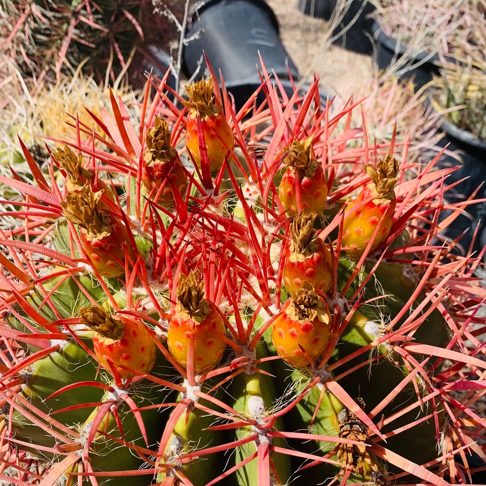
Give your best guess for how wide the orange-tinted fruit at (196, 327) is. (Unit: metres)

~0.032 meters

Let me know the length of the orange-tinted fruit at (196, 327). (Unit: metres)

~0.056 meters

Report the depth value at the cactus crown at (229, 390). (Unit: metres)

~0.495 meters

